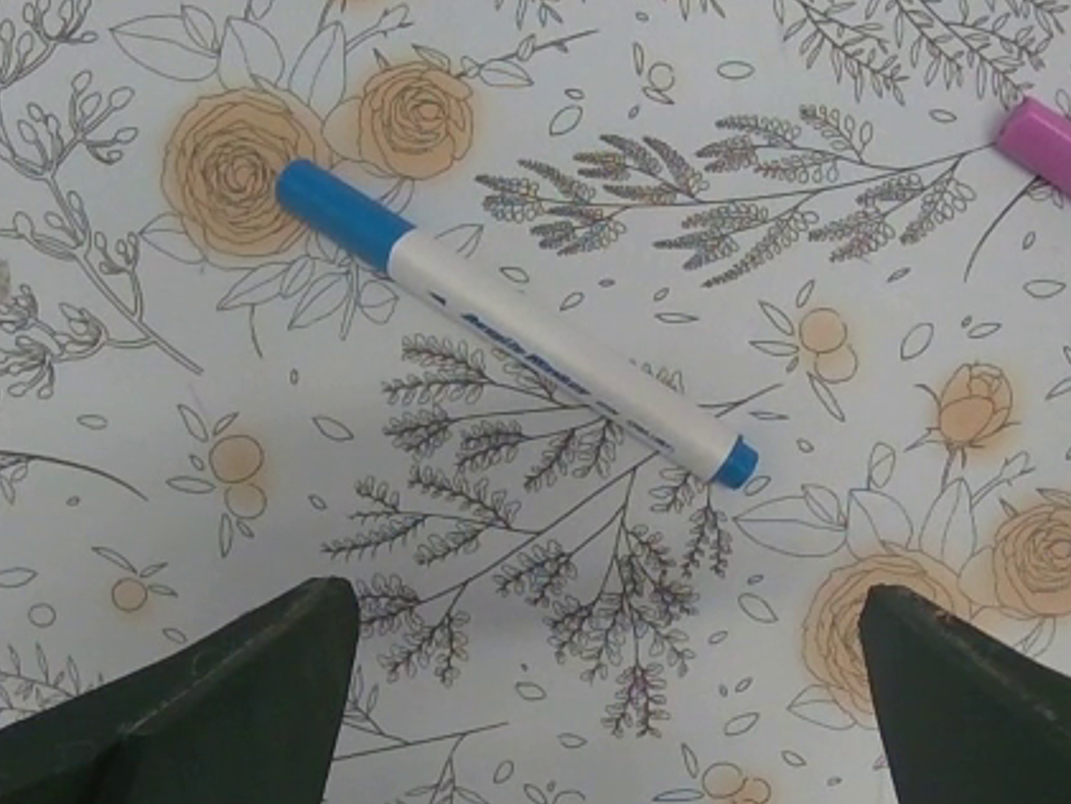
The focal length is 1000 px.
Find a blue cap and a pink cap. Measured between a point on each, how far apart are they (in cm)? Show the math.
Blue cap: at (311, 194), depth ≈ 21.9 cm
Pink cap: at (1039, 138), depth ≈ 21.2 cm
Offset in the image plane ≈ 15.8 cm
Depth offset = 21.9 − 21.2 = 0.7 cm
Distance = √(offset in the image plane² + depth offset²) = √(15.8² + 0.7²) = 15.8 cm
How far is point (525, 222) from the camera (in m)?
0.227
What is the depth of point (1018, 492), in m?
0.228
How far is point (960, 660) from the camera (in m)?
0.110
